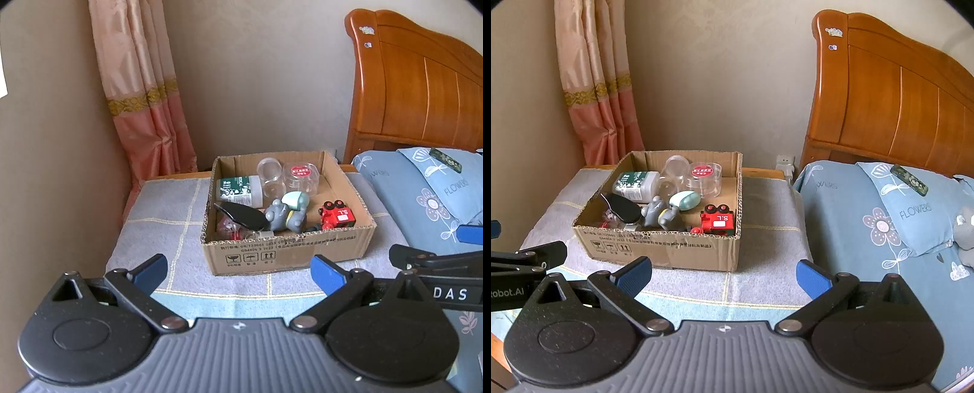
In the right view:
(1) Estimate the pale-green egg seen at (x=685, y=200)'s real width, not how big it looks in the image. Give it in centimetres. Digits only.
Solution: 3.6
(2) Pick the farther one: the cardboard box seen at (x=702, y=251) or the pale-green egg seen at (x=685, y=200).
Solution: pale-green egg
